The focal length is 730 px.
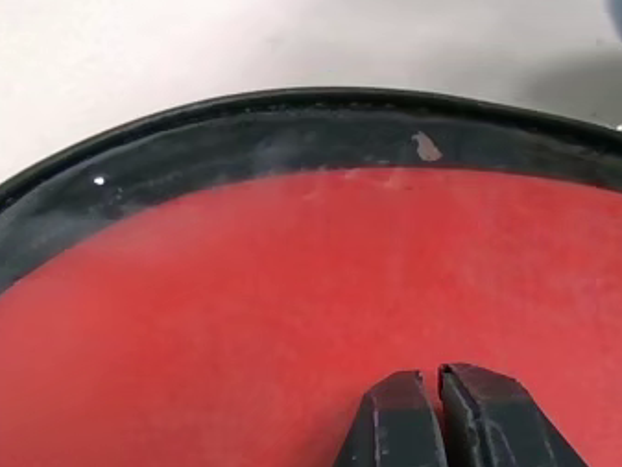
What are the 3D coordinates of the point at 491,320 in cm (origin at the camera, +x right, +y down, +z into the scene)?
(3.0, 1.4, 11.8)

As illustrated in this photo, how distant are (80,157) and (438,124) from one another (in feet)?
0.231

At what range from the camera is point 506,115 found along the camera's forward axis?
0.152 m

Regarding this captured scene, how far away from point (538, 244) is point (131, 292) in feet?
0.235

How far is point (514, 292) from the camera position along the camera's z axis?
0.122 metres

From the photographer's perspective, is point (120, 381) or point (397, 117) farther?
point (397, 117)

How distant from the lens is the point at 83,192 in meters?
0.139

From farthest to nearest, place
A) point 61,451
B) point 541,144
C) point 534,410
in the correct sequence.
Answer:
point 541,144
point 61,451
point 534,410

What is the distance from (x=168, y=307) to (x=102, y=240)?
2.1 centimetres

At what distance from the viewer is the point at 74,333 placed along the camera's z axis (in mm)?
119

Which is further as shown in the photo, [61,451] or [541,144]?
[541,144]

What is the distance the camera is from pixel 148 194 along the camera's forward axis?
140 mm

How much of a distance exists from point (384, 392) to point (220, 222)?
55 mm

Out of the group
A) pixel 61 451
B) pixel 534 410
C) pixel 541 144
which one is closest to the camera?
pixel 534 410

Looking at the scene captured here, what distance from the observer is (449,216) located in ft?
0.442

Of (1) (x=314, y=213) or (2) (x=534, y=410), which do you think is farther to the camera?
(1) (x=314, y=213)

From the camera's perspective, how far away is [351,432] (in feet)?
0.270

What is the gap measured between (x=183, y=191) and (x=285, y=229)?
0.022m

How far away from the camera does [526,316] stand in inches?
4.66

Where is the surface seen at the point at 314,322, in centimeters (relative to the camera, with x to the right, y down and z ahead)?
(0.1, 1.5, 11.8)

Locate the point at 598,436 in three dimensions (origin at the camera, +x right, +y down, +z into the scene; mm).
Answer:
(43, 30, 104)

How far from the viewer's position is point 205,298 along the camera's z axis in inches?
4.83

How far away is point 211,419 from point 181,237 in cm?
3.8
